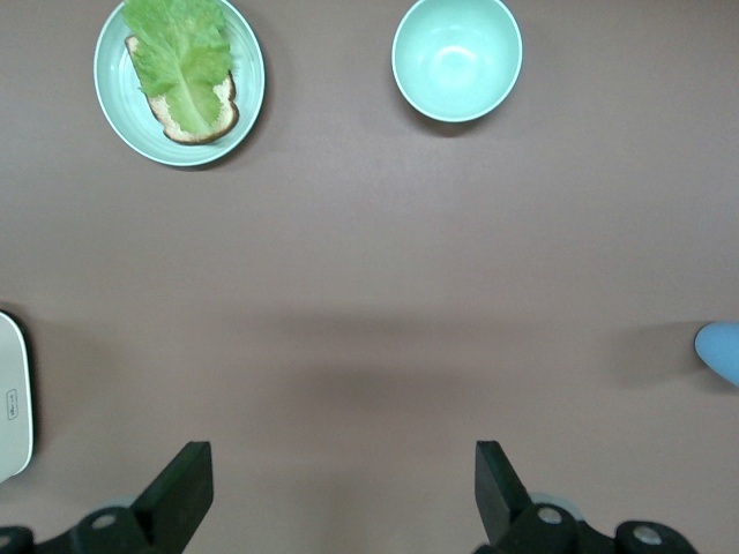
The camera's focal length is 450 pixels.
1. What's the z-distance of point column 594, row 349 from the camera?
About 21.9in.
2. What's the camera depth reading for point column 569, row 201?
About 20.9in.
3. How far off is point column 471, row 204 from whoever took this picture?
About 21.2in.
4. For the log: distance between point column 500, row 412 and point column 599, row 511?
About 7.6in.
5. Need depth of point column 500, row 412 from the camera.
About 22.6in.
